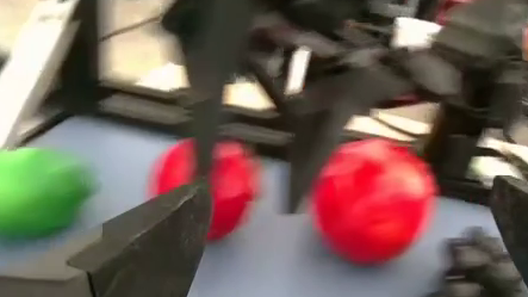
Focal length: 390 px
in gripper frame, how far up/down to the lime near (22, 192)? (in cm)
down 4.9 cm
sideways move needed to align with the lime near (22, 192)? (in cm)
left 16.5 cm
